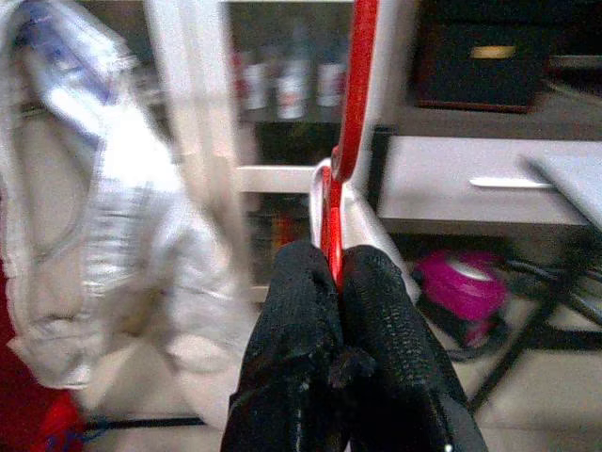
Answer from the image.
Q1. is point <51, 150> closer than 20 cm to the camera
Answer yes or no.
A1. no

